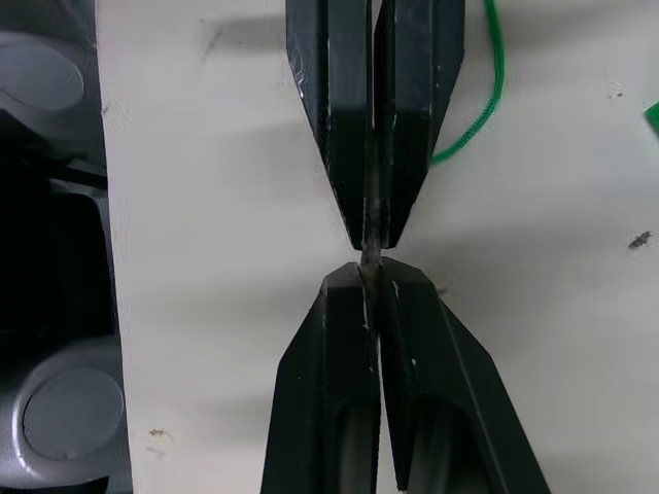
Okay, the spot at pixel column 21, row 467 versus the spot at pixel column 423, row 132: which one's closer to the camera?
The spot at pixel column 423, row 132.
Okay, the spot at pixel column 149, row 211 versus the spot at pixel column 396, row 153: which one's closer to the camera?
The spot at pixel column 396, row 153.
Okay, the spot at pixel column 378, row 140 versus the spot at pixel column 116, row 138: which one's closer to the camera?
The spot at pixel column 378, row 140.
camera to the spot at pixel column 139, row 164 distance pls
Around 14.2 cm.
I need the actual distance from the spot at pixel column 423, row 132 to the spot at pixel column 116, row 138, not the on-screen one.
Around 11.9 cm.
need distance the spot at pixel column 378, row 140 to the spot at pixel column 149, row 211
Around 9.3 cm.
